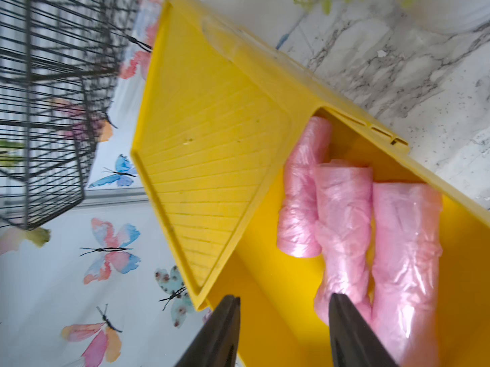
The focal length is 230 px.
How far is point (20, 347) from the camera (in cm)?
41.1
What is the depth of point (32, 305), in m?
0.439
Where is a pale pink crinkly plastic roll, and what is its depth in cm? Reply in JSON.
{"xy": [344, 183], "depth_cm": 14.0}
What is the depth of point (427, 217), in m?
0.122
